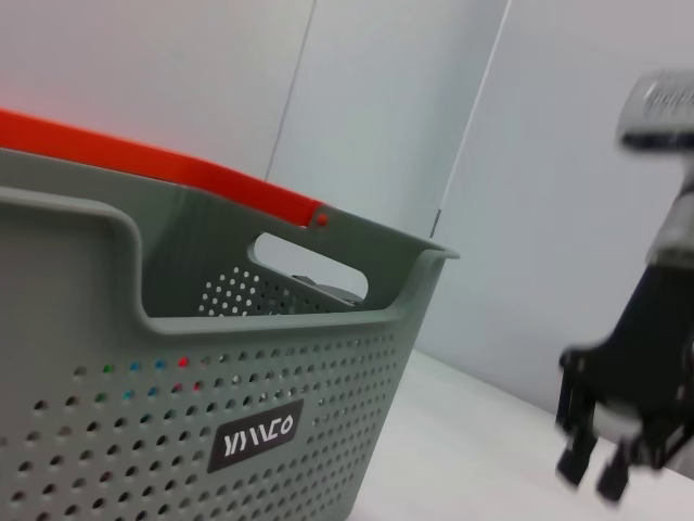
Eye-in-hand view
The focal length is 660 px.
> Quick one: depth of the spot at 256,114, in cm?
59.2 centimetres
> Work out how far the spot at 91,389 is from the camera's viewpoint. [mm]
211 millimetres
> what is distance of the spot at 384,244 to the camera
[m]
0.464 metres
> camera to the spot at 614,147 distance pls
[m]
0.847 metres
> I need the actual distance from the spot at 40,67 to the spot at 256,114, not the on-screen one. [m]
0.202 metres
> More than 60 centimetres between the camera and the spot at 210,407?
No
